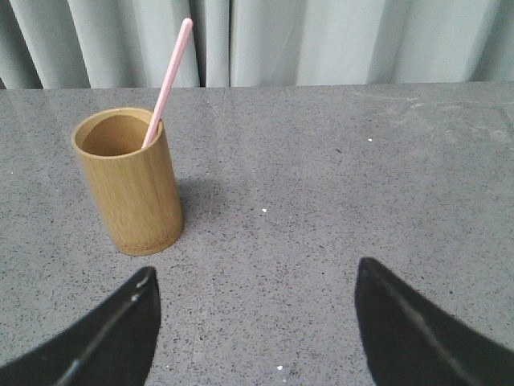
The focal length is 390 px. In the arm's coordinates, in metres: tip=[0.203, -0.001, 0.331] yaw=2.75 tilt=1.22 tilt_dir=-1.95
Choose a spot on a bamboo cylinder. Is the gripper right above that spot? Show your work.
Bamboo cylinder: pixel (131, 178)
Spot straight below the gripper: below the picture
Error right in the picture ≈ -0.115 m
Error up in the picture ≈ 0.193 m
Picture right, in the arm's axes = (cos(yaw), sin(yaw)) = (cos(2.75), sin(2.75)) = (-0.924, 0.382)
Picture up, in the arm's axes = (-sin(yaw), cos(yaw)) = (-0.382, -0.924)
Move = error right × picture right + error up × picture up = -0.115 × (-0.924, 0.382) + 0.193 × (-0.382, -0.924) = (0.033, -0.222) m
Goal = tip + move = (0.203, -0.001) + (0.033, -0.222) = (0.236, -0.223) m
Distance to move = √(0.033² + (-0.222)²) = 0.224 m
Lined up (within 0.02 m)? 0.224 ≥ 0.02, so no
